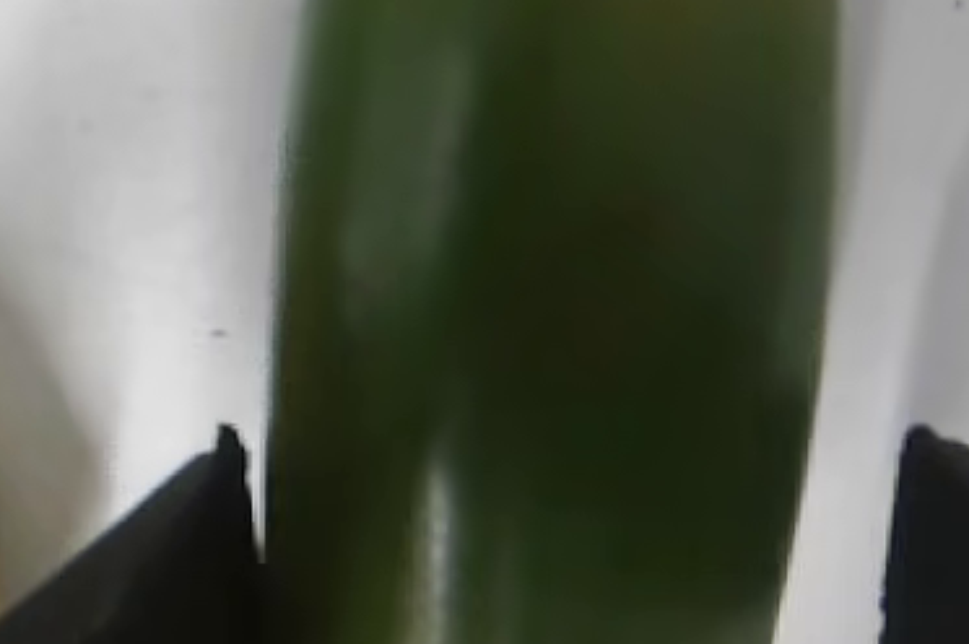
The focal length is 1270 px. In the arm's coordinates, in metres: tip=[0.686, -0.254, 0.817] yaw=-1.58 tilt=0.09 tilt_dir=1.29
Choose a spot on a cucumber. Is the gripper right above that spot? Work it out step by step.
Cucumber: pixel (557, 255)
Spot straight below the gripper: (570, 534)
Offset right in the picture ≈ 0.000 m
Offset up in the picture ≈ 0.036 m
Picture right, in the arm's axes = (cos(yaw), sin(yaw)) = (cos(-1.58), sin(-1.58)) = (-0.009, -1.000)
Picture up, in the arm's axes = (-sin(yaw), cos(yaw)) = (1.000, -0.009)
Move = offset right × picture right + offset up × picture up = 0.000 × (-0.009, -1.000) + 0.036 × (1.000, -0.009) = (0.036, 0.000) m
Target = tip + move = (0.686, -0.254) + (0.036, 0.000) = (0.722, -0.254) m
Distance to move = √(0.036² + 0.000²) = 0.036 m
Lined up (within 0.02 m)? 0.036 ≥ 0.02, so no
